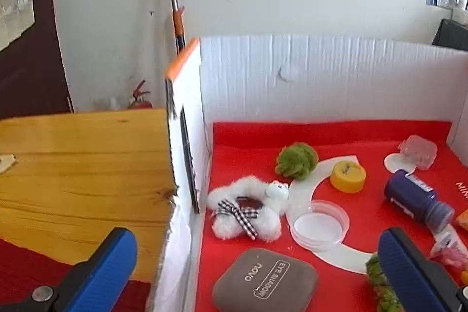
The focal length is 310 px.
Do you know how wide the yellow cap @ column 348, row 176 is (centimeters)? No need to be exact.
3
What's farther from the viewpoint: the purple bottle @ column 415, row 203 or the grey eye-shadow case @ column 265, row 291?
purple bottle
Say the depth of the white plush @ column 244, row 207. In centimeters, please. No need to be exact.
20
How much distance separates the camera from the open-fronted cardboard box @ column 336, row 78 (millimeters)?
241
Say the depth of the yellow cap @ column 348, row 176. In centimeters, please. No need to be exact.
23
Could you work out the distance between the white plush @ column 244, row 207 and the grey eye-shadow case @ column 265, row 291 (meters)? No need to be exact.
0.07
